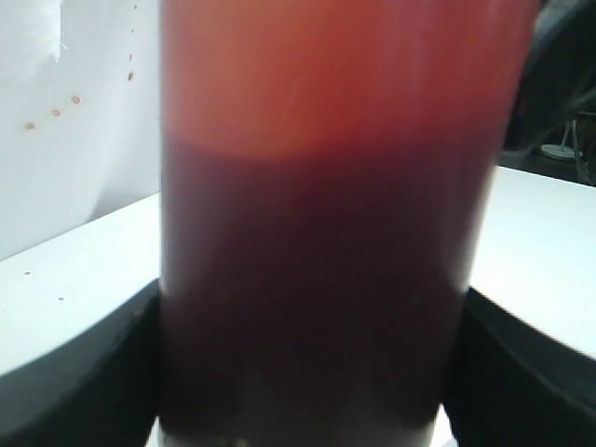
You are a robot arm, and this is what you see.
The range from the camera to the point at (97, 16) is 39.6 centimetres.
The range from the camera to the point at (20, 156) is 36.8 centimetres.
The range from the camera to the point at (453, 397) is 10.1 centimetres.
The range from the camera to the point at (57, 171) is 40.1 centimetres.
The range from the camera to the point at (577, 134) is 254.4 centimetres.
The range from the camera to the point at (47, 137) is 38.2 centimetres.
